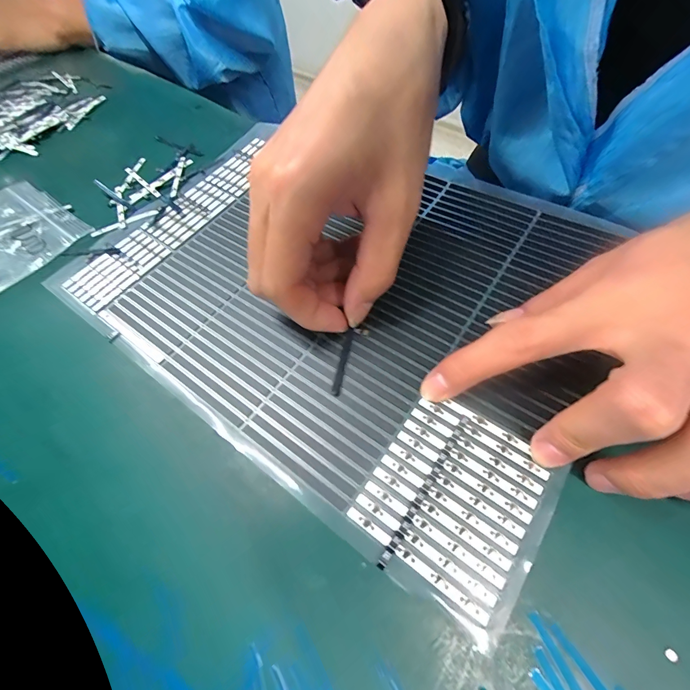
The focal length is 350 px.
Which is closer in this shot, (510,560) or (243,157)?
(510,560)

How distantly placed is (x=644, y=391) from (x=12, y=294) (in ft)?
1.071

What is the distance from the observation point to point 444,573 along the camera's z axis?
13.0 centimetres

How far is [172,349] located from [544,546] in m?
0.200

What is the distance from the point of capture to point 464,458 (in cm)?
15.1

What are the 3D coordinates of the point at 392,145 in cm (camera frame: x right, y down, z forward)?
(2.0, -8.2, 14.3)

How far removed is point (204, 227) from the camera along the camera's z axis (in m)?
0.248

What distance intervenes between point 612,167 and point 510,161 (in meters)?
0.074

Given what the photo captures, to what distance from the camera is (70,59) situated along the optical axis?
0.433 meters

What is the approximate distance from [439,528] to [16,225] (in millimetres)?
353

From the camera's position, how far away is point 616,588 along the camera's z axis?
125mm

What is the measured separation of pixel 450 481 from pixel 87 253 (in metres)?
0.271

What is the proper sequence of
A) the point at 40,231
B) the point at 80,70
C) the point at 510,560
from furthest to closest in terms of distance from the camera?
the point at 80,70, the point at 40,231, the point at 510,560

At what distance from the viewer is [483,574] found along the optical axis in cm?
12.9

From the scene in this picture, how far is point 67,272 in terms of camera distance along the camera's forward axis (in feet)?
0.765

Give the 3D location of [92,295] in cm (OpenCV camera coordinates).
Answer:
(-16.2, -3.2, 22.1)

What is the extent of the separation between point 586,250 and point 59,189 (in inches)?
17.55

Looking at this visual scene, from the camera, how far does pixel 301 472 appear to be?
158 millimetres

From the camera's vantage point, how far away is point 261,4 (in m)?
0.439

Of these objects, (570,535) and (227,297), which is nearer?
(570,535)

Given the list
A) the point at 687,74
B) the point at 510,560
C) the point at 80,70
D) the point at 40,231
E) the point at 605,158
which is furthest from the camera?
the point at 80,70

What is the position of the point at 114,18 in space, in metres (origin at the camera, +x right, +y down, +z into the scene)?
(-0.279, -0.395, 0.417)
